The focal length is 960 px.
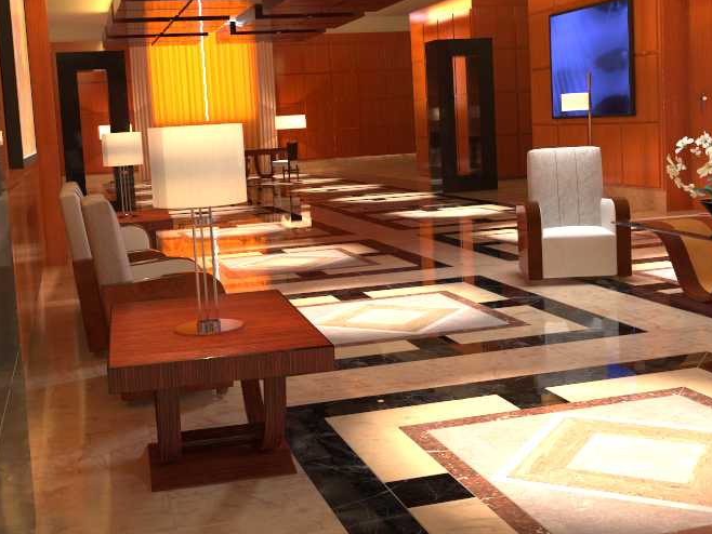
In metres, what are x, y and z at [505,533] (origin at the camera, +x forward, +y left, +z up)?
(2.93, -0.45, -0.80)

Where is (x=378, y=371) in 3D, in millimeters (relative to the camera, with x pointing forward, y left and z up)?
(4850, -110, -522)

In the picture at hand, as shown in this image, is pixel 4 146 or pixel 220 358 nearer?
pixel 220 358

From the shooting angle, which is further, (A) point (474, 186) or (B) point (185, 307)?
(A) point (474, 186)

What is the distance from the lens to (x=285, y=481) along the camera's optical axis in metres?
3.43

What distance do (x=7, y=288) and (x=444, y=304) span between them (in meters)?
4.10

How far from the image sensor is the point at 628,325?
558 cm

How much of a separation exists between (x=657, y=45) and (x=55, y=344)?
808 centimetres

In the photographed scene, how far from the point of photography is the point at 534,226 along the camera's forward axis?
6.92 metres

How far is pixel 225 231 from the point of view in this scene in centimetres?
1168

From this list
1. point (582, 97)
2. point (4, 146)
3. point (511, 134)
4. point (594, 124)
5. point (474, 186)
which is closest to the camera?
point (4, 146)

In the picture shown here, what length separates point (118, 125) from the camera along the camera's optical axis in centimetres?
1406

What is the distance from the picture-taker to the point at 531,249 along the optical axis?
6951 mm

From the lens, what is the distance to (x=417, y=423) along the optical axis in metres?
4.01

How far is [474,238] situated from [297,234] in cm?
225

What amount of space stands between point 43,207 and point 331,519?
702cm

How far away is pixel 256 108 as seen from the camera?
26154 mm

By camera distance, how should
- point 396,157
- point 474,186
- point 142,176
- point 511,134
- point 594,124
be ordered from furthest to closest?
point 396,157 > point 142,176 > point 511,134 > point 474,186 > point 594,124

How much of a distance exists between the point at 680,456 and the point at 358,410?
1354mm

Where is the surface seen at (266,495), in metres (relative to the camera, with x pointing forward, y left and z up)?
(3.31, 0.31, -0.78)

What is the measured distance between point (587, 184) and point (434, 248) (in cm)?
225

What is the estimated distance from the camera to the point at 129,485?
3.45m

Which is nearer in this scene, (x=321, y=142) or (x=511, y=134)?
(x=511, y=134)
